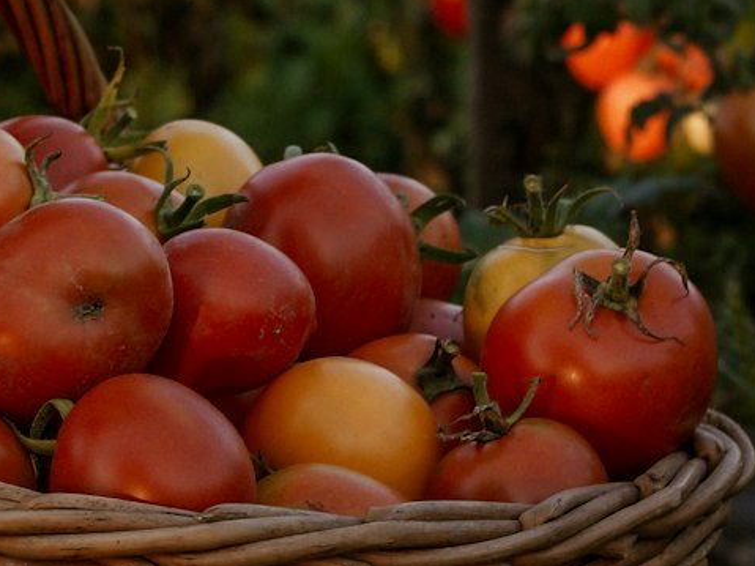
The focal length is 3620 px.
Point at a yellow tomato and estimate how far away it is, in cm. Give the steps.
Position in the image: (345, 421)
Edges: (252, 404), (440, 442)
Size in the image = √((440 - 252)² + (442 - 404)²) = 192 px
Physical size ≈ 5.3 cm
Depth = focal length · physical size / size in the image = 3620 · 5.3 / 192 = 99.9 cm
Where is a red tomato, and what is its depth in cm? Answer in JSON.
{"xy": [49, 308], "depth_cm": 97.7}
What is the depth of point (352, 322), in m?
1.078
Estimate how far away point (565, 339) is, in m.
1.011
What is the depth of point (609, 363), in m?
1.005
